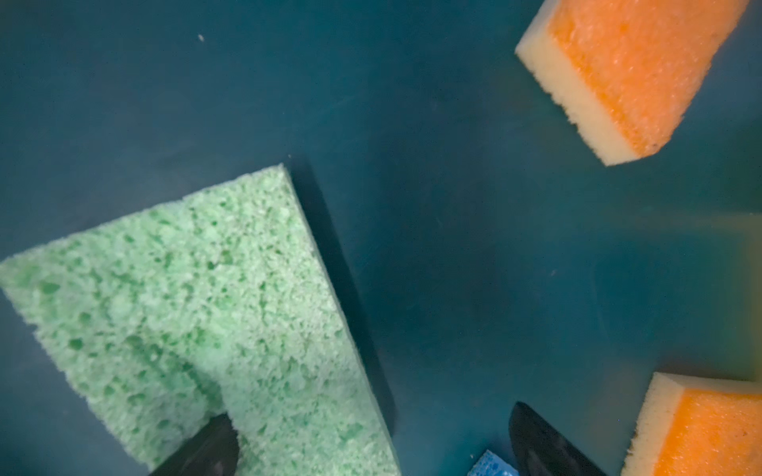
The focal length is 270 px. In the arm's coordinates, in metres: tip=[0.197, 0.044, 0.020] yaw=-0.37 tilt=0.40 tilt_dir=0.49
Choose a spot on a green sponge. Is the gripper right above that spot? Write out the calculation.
Green sponge: at (181, 306)
Where the gripper would land: (373, 411)
Gap right in the picture ≈ -0.055 m
Gap up in the picture ≈ 0.041 m
Picture right, in the arm's axes = (cos(yaw), sin(yaw)) = (cos(-0.37), sin(-0.37)) = (0.932, -0.362)
Picture up, in the arm's axes = (-sin(yaw), cos(yaw)) = (0.362, 0.932)
Move = gap right × picture right + gap up × picture up = -0.055 × (0.932, -0.362) + 0.041 × (0.362, 0.932) = (-0.036, 0.058) m
Target = tip + move = (0.197, 0.044) + (-0.036, 0.058) = (0.161, 0.102) m
Length of the move = √((-0.036)² + 0.058²) = 0.068 m
Lined up (within 0.02 m)? 0.068 ≥ 0.02, so no
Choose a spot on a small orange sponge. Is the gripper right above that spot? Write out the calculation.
Small orange sponge: at (617, 56)
Where the gripper would land: (373, 411)
Gap right in the picture ≈ 0.088 m
Gap up in the picture ≈ 0.114 m
Picture right, in the arm's axes = (cos(yaw), sin(yaw)) = (cos(-0.37), sin(-0.37)) = (0.932, -0.362)
Picture up, in the arm's axes = (-sin(yaw), cos(yaw)) = (0.362, 0.932)
Move = gap right × picture right + gap up × picture up = 0.088 × (0.932, -0.362) + 0.114 × (0.362, 0.932) = (0.123, 0.074) m
Target = tip + move = (0.197, 0.044) + (0.123, 0.074) = (0.320, 0.118) m
Length of the move = √(0.123² + 0.074²) = 0.144 m
Lined up (within 0.02 m)? 0.144 ≥ 0.02, so no
